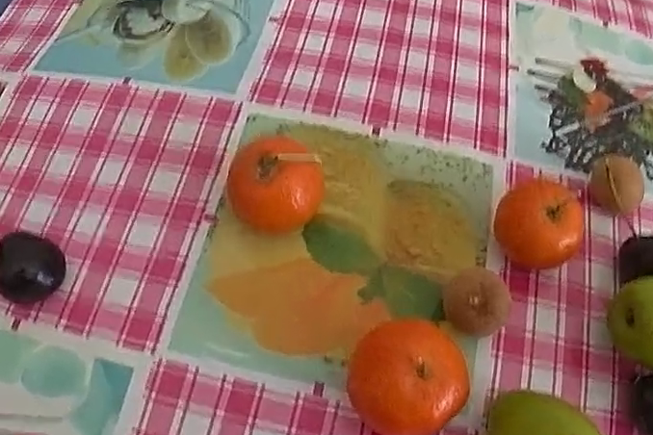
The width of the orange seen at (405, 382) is 0.039 m.
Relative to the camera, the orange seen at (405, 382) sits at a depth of 0.180 m.
